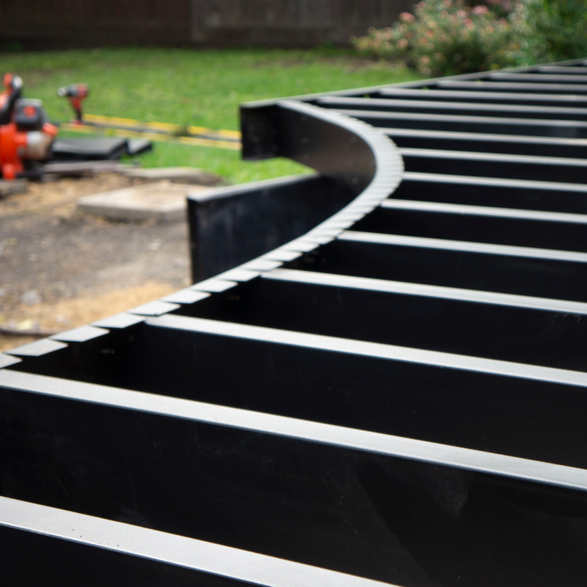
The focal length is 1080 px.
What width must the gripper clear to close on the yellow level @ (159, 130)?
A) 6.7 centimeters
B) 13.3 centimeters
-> A
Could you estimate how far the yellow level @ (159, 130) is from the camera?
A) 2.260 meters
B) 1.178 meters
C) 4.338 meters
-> C
